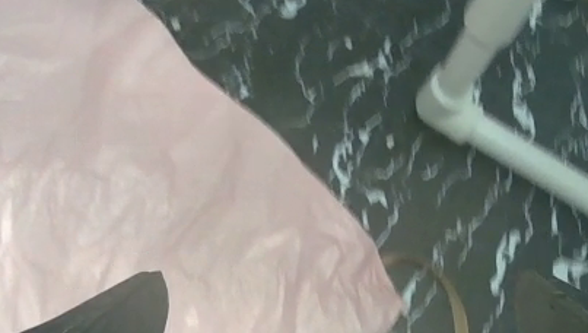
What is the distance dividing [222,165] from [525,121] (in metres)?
0.254

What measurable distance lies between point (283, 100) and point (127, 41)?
0.408 feet

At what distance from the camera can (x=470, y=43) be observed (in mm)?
400

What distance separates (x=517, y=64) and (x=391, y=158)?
15.1cm

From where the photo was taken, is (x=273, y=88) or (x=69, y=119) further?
(x=273, y=88)

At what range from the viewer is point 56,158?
0.453 meters

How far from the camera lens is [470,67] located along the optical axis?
0.417 metres

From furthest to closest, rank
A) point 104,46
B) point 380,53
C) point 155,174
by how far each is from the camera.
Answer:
point 380,53 → point 104,46 → point 155,174

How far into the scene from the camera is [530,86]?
0.532 meters

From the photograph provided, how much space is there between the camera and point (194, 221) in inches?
17.63

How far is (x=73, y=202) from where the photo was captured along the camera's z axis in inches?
17.48

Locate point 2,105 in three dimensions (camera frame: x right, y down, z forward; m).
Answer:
(-0.202, -0.042, 0.462)

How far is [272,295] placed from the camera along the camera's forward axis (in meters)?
0.437

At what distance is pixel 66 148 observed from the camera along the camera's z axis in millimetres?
457

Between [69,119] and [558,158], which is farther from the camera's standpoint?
[558,158]

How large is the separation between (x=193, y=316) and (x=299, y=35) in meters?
0.237

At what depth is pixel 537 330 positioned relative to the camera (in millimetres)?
128

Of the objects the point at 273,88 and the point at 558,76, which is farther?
the point at 558,76

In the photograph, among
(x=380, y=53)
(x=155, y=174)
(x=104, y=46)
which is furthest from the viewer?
(x=380, y=53)

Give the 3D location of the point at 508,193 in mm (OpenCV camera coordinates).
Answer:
(171, 21, 491)

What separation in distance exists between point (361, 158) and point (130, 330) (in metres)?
0.369

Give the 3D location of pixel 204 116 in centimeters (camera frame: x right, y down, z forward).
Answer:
(-6.5, -3.7, 48.0)

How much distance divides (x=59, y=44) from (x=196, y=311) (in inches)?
8.72
